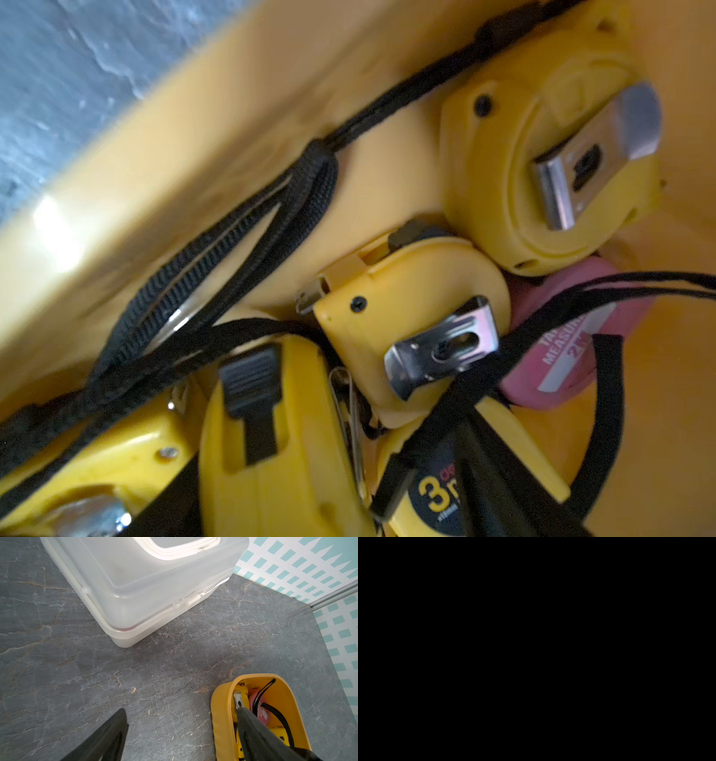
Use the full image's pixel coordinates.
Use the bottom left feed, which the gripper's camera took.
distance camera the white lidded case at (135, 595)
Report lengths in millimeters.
109 mm

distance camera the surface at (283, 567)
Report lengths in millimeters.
435 mm

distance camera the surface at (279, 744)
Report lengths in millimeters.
61 mm

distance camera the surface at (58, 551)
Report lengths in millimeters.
135 mm

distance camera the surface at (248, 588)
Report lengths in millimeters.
409 mm

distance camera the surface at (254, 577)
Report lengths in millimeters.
466 mm

